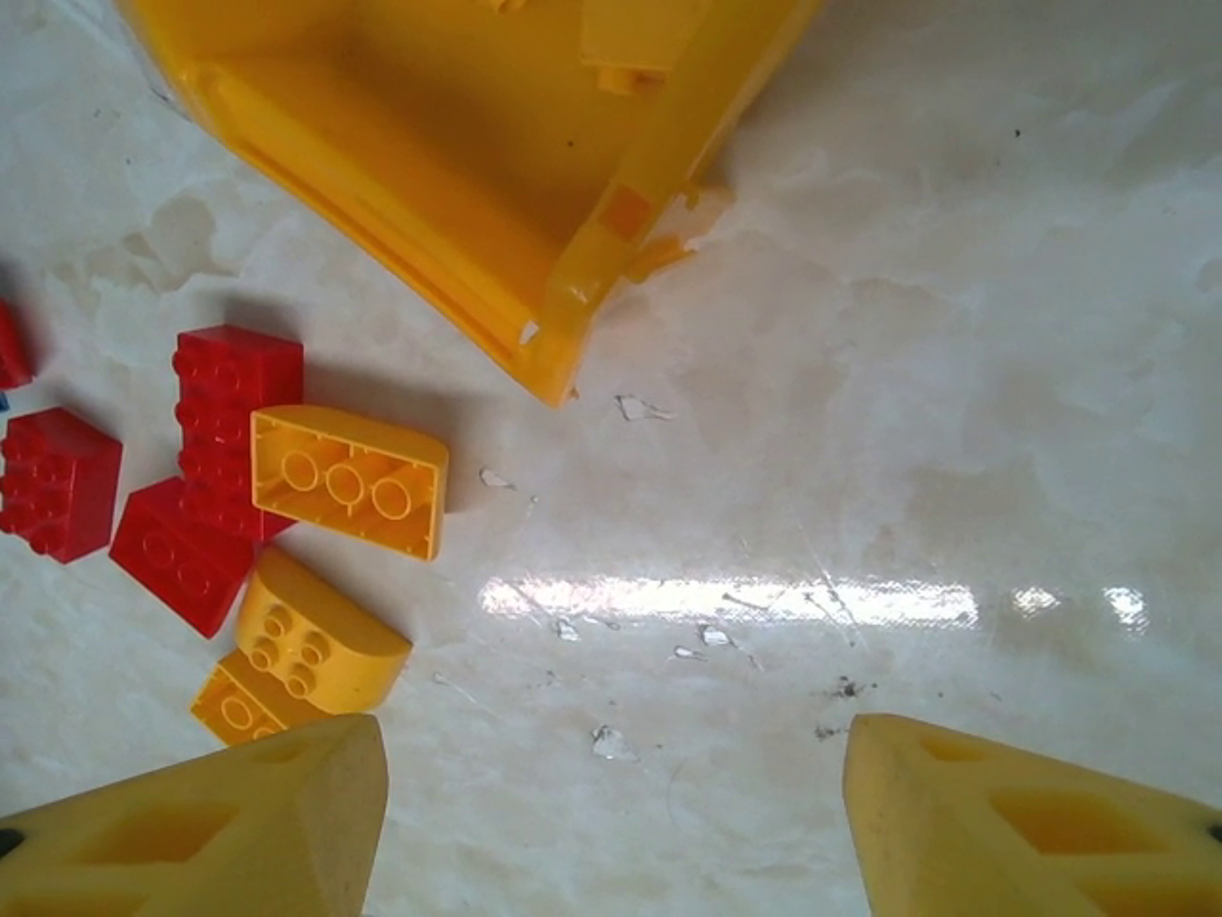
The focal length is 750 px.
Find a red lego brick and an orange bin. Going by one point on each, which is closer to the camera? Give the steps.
Red lego brick: pixel (62, 467), depth ~ 26.2 cm
Orange bin: pixel (455, 132), depth ~ 19.7 cm
Compare the depths: 19.7 < 26.2
Closer to the camera: orange bin
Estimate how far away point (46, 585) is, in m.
0.315
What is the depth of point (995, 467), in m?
0.186
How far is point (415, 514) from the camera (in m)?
0.221
